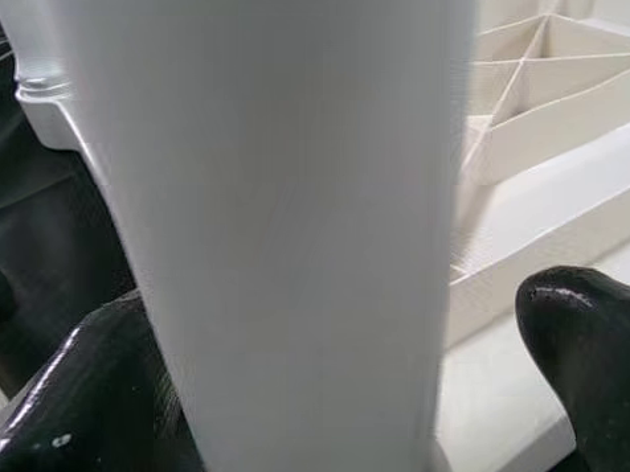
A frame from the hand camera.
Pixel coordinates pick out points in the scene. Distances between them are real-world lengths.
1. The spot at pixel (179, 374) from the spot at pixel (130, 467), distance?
It's about 13 mm.
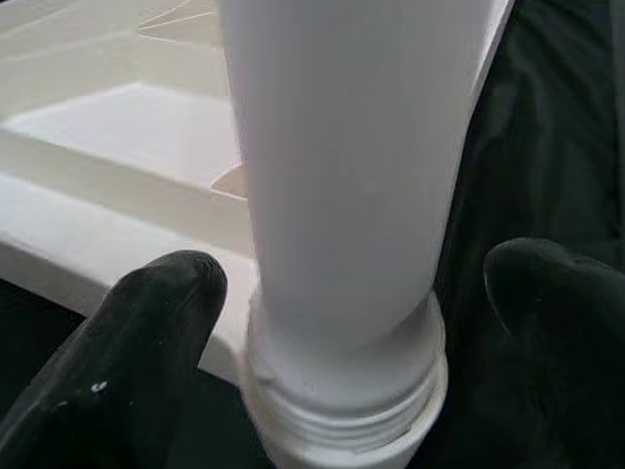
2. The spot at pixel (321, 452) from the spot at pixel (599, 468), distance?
It's about 51 mm.
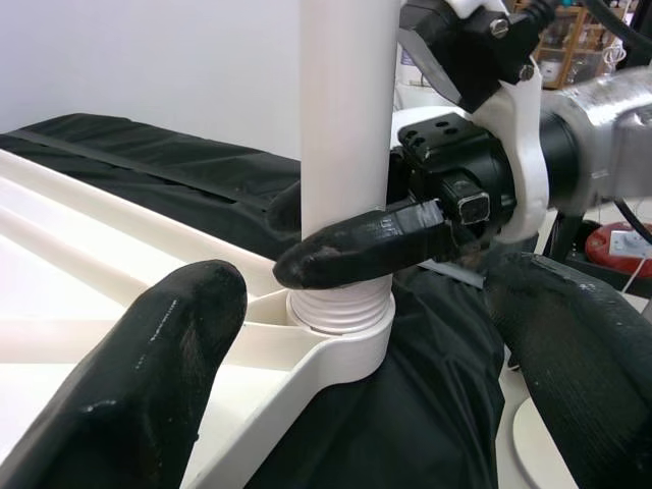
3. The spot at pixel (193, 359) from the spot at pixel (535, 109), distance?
It's about 147 mm.
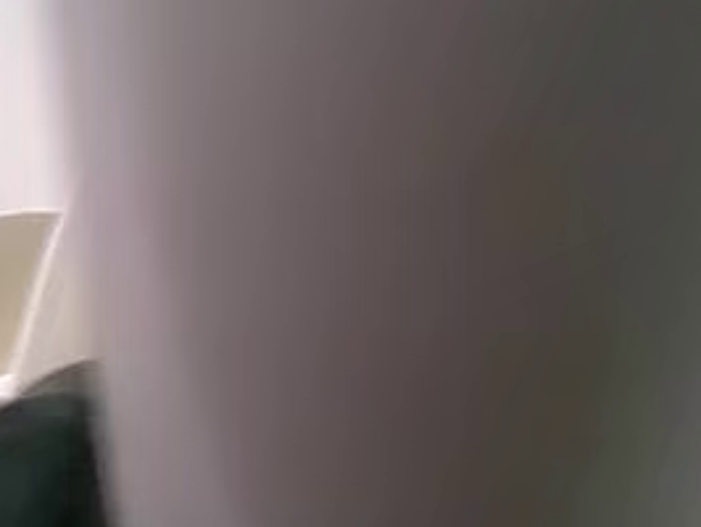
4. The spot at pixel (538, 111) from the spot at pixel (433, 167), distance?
It's about 7 mm.
